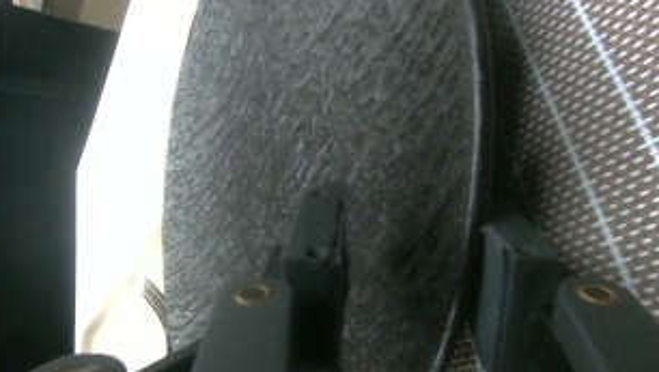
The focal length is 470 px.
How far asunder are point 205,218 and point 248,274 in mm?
47

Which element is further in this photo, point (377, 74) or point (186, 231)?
point (186, 231)

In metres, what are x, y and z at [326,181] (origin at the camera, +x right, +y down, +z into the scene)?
(-0.001, -0.001, 0.135)

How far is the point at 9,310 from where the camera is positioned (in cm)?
135.9

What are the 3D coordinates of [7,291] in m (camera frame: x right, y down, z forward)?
(-0.907, 0.299, 1.374)

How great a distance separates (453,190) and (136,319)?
0.367 metres

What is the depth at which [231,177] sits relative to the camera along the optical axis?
0.206m

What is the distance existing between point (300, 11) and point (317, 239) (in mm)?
108

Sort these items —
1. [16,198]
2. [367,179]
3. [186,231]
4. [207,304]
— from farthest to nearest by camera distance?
1. [16,198]
2. [186,231]
3. [207,304]
4. [367,179]

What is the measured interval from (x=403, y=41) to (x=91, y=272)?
589 mm

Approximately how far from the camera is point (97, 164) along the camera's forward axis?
60.8cm

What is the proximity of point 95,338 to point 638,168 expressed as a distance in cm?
56.1

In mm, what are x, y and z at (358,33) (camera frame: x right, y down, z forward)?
(8, -42, 129)

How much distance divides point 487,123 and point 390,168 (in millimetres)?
38

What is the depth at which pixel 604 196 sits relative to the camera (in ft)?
0.274

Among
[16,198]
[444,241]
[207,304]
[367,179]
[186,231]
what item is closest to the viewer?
[444,241]

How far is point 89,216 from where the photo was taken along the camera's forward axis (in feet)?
2.108

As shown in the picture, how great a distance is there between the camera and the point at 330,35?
14.4 centimetres

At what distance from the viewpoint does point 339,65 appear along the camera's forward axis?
0.139m

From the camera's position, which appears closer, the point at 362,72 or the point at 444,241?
the point at 444,241

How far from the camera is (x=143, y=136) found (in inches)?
16.22

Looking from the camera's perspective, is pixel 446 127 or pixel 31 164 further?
pixel 31 164

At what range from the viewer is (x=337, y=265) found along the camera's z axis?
0.238 ft
